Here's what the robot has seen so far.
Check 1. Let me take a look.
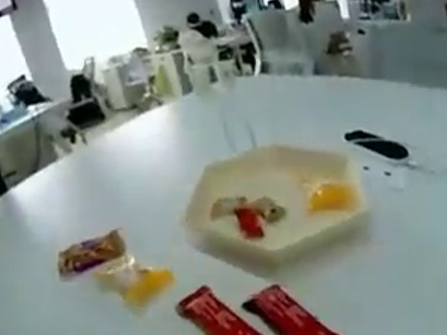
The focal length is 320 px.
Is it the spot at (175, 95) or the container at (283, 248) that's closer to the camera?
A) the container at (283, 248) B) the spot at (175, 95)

A)

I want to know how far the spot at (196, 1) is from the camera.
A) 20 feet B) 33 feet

A)

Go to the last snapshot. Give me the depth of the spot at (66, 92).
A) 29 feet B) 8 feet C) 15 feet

C)

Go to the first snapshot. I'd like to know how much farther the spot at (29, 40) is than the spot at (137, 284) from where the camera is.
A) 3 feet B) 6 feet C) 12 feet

C)

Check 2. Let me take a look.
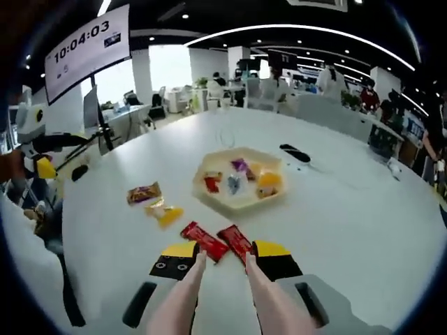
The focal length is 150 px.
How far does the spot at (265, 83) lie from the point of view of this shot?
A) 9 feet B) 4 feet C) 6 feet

C)

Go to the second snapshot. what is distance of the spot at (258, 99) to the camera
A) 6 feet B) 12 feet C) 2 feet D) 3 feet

A)

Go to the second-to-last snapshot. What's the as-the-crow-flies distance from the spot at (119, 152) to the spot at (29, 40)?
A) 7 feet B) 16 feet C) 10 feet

B)

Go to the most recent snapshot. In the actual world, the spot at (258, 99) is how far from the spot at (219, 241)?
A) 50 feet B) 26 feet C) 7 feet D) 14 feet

C)

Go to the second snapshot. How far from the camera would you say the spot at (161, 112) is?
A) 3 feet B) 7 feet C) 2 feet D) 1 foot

B)

